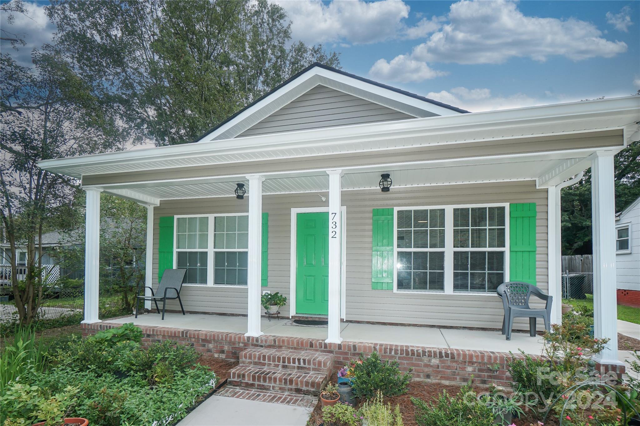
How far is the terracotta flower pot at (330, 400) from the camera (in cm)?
306.4
